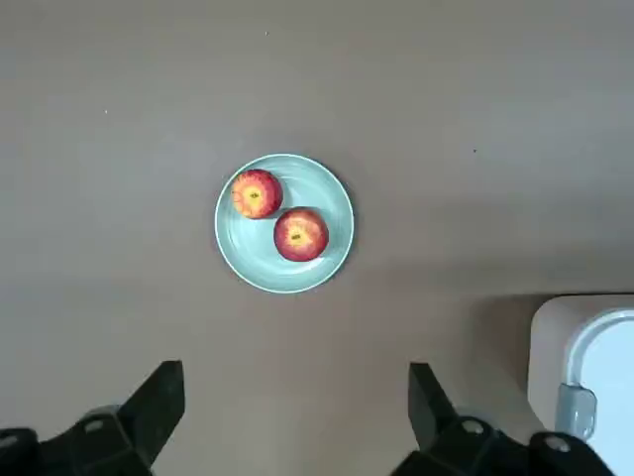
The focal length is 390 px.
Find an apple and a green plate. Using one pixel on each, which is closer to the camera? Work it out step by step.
Apple: pixel (300, 232), depth ≈ 50.8 cm
Green plate: pixel (245, 240), depth ≈ 57.0 cm
Compare the depths: 50.8 < 57.0
Answer: apple
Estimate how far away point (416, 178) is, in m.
0.554
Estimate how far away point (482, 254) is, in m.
0.565
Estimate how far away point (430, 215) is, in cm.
56.1
